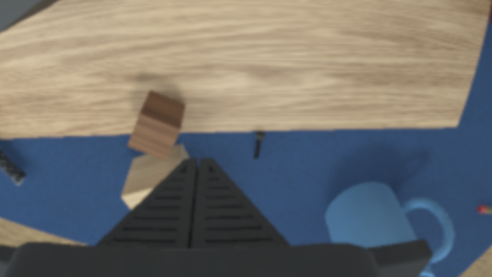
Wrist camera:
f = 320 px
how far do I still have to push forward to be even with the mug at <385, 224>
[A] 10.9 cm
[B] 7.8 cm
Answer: B
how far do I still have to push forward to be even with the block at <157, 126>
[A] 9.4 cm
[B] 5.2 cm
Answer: A
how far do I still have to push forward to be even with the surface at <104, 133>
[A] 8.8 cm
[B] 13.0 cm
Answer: B
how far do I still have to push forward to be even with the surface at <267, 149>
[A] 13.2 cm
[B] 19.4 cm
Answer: A
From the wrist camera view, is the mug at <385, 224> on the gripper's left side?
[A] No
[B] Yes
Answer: A
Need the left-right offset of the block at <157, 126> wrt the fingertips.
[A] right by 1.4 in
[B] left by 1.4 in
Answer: B
